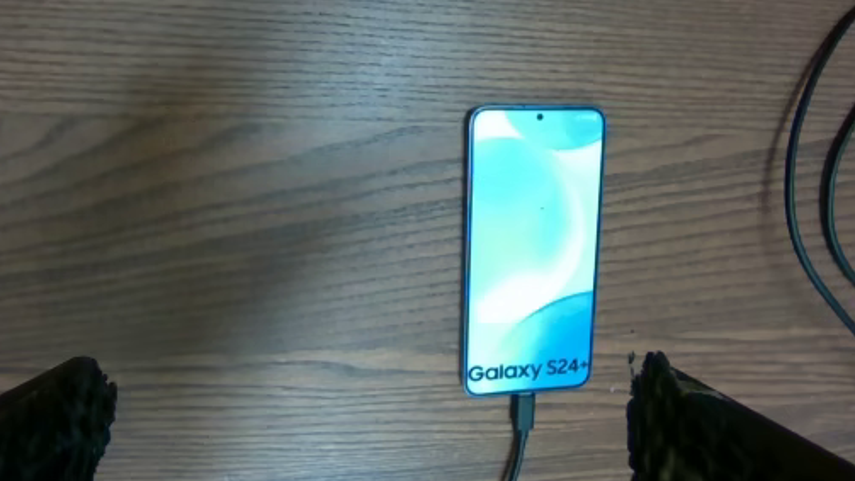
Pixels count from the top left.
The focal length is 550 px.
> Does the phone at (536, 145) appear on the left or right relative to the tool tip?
My answer: right.
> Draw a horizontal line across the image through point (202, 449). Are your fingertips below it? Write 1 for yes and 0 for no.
0.
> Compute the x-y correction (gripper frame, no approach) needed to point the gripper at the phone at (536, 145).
You'd move 8.3 centimeters right and 3.1 centimeters down.
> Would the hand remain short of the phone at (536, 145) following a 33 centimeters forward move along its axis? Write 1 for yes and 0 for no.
0
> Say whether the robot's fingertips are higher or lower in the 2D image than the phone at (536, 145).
The robot's fingertips are lower in the 2D image.
